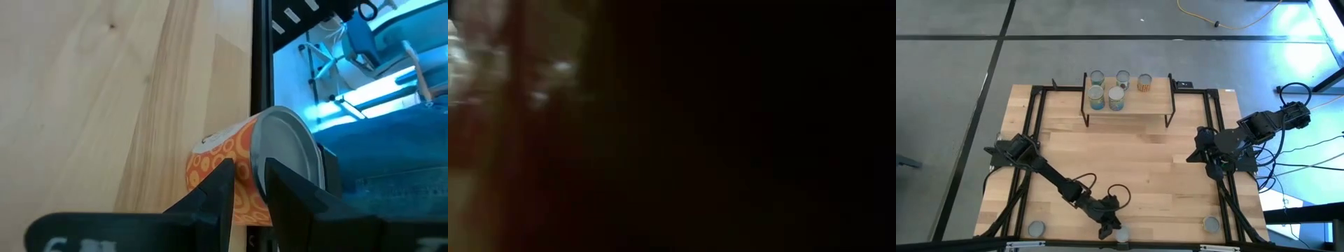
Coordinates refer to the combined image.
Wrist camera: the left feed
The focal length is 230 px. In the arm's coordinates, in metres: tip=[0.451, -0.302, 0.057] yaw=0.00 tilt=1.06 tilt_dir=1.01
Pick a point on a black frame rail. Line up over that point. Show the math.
Black frame rail: at (259, 63)
Where the gripper would land: (247, 168)
Gap right in the picture: about 0.062 m
Gap up in the picture: about 0.129 m
Picture right, in the arm's axes = (cos(yaw), sin(yaw)) = (cos(0.00), sin(0.00)) = (1.000, 0.000)
Picture up, in the arm's axes = (-sin(yaw), cos(yaw)) = (0.000, 1.000)
Move = gap right * picture right + gap up * picture up = 0.062 * (1.000, 0.000) + 0.129 * (0.000, 1.000) = (0.062, 0.129) m
New position = tip + move = (0.451, -0.302) + (0.062, 0.129) = (0.513, -0.173) m
Distance to move = sqrt(0.062^2 + 0.129^2) = 0.143 m
Lined up already (within 0.02 m)? 0.143 >= 0.02, so no
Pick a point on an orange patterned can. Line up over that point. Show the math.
Orange patterned can: at (243, 189)
Where the gripper would land: (247, 168)
Gap right in the picture: about 0.002 m
Gap up in the picture: about -0.010 m
Picture right, in the arm's axes = (cos(yaw), sin(yaw)) = (cos(0.00), sin(0.00)) = (1.000, 0.000)
Picture up, in the arm's axes = (-sin(yaw), cos(yaw)) = (0.000, 1.000)
Move = gap right * picture right + gap up * picture up = 0.002 * (1.000, 0.000) + (-0.010) * (0.000, 1.000) = (0.002, -0.010) m
New position = tip + move = (0.451, -0.302) + (0.002, -0.010) = (0.453, -0.312) m
Distance to move = sqrt(0.002^2 + (-0.010)^2) = 0.010 m
Lined up already (within 0.02 m)? 0.010 < 0.02, so yes
